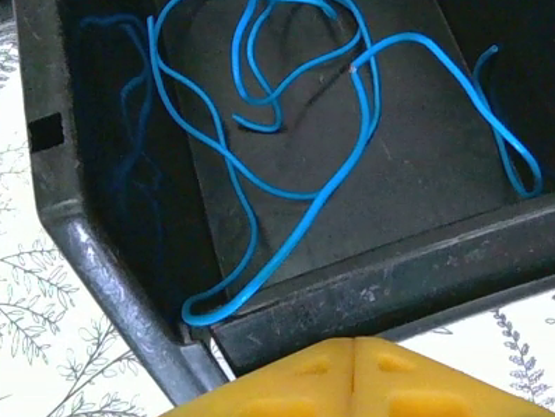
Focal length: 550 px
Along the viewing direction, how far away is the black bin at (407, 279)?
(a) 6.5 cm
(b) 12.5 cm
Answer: b
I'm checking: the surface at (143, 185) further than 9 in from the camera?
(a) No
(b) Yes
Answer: a
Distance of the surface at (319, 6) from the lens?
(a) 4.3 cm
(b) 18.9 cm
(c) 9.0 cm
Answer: b
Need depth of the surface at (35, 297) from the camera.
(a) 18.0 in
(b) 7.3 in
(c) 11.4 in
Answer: b
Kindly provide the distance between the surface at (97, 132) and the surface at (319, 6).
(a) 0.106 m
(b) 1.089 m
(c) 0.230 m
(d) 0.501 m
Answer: a
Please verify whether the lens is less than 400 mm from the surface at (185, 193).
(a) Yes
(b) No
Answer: a
